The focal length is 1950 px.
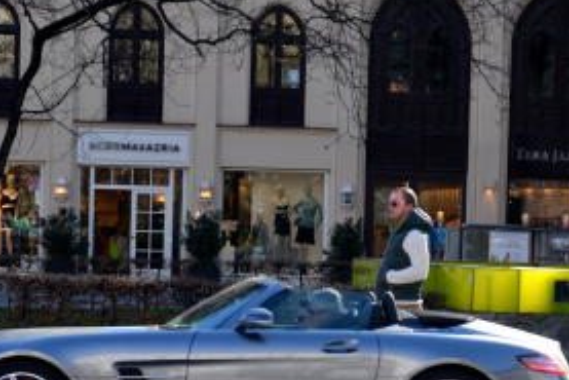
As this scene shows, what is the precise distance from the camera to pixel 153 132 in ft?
157

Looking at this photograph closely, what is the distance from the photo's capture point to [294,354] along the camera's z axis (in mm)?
12678

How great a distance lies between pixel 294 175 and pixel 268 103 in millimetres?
1904

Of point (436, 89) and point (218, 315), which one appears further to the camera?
point (436, 89)

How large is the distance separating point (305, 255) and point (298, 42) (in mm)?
26869

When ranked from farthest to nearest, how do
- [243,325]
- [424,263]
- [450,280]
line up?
[450,280]
[424,263]
[243,325]

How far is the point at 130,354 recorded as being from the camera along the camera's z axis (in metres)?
12.5

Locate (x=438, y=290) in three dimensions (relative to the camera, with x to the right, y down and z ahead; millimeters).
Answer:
(1685, 1101, 21303)

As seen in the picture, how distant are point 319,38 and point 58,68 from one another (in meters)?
24.7

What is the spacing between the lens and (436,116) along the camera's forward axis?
49.1 metres

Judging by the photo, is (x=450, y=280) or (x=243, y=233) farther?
(x=243, y=233)

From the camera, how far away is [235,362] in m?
12.6

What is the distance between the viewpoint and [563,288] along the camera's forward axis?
20344mm

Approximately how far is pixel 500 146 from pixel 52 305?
1148 inches

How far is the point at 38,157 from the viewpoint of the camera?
47.5 meters

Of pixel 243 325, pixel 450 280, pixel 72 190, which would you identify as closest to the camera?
pixel 243 325

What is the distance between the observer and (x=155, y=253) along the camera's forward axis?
4843 cm

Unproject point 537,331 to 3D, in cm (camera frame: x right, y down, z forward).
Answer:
(262, 147, 2018)

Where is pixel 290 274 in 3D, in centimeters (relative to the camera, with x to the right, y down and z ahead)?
(12, 164, 3800)

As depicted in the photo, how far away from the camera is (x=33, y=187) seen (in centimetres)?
4776

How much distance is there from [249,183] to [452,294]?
27.8m

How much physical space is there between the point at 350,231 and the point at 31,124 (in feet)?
29.8

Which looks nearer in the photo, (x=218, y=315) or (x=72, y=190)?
(x=218, y=315)
